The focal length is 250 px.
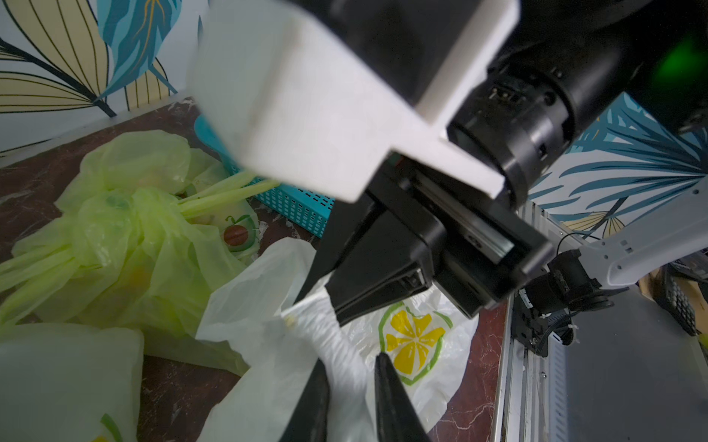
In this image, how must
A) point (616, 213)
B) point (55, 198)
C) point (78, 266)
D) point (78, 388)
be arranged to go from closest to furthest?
point (78, 388), point (78, 266), point (55, 198), point (616, 213)

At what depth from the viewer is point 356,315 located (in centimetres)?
11.9

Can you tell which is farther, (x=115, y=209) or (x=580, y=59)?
(x=115, y=209)

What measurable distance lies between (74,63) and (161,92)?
4.92 inches

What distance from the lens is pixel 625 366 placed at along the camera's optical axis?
51.3cm

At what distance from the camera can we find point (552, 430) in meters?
0.391

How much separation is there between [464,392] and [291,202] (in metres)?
0.362

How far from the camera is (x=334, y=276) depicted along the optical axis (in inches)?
4.15

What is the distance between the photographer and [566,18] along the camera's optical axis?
90mm

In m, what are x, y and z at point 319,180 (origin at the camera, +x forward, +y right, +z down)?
(0.043, -0.006, -0.006)

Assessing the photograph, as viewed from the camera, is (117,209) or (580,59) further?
(117,209)

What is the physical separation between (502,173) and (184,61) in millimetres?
584

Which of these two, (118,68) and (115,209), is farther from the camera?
(118,68)

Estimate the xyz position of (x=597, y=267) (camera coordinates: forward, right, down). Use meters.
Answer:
(0.381, 0.369, 0.067)

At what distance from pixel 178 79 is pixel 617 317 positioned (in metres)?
1.055

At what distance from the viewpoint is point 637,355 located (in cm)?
54.1

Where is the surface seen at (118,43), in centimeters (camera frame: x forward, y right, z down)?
(36.9, -34.6, -24.5)

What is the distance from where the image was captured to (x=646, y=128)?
513mm

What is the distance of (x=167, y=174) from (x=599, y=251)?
1.899 feet

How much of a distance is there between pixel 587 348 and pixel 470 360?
30.1cm

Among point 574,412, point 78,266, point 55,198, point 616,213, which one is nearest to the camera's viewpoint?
point 78,266

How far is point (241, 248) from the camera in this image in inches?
11.82

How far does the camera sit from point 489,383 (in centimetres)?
39.4
